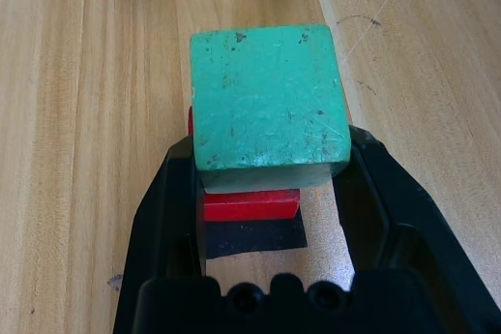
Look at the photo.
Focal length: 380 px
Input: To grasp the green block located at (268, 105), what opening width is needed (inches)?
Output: 1.5 inches.
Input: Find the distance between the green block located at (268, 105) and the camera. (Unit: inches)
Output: 3.8 inches.
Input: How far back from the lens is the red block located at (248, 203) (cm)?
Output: 13.5 centimetres.
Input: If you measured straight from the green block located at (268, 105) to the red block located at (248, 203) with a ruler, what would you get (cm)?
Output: 5.0 centimetres.
